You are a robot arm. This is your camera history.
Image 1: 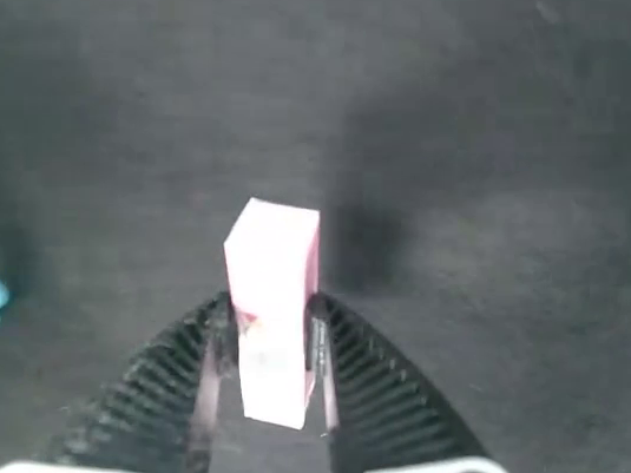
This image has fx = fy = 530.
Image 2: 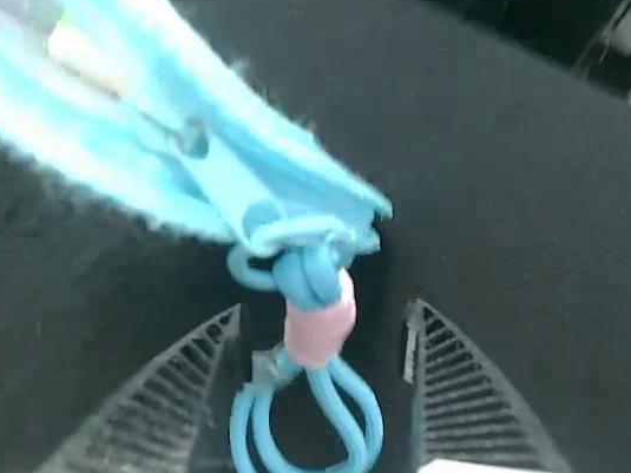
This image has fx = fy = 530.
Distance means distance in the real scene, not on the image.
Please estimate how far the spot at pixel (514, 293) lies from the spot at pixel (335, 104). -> 14.8 cm.
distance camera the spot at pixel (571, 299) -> 26.9 cm.
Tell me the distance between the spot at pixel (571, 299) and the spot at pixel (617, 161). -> 12.0 cm.
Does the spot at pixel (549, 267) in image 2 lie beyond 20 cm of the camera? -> Yes.
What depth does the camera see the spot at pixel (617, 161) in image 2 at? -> 33.8 cm.
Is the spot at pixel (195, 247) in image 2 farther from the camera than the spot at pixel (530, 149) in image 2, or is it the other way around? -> The spot at pixel (530, 149) in image 2.
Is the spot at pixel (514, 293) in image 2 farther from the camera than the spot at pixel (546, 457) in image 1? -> Yes.
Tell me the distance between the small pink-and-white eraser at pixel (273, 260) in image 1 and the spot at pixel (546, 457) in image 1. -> 16.0 cm.
